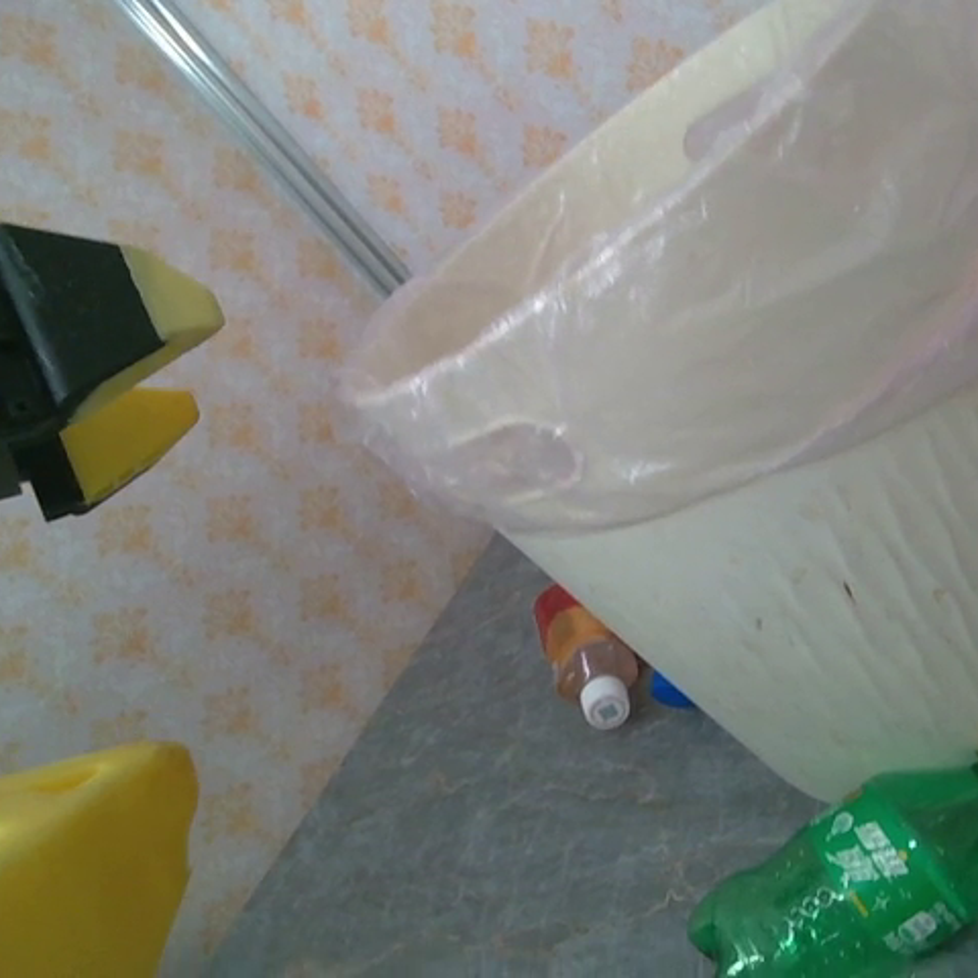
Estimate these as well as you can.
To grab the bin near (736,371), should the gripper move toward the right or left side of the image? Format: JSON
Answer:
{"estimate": "right"}
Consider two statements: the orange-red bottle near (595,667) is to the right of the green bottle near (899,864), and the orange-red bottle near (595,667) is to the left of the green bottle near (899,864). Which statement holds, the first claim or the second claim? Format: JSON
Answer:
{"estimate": "the second claim"}
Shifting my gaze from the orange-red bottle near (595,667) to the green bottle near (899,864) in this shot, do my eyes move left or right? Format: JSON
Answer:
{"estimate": "right"}
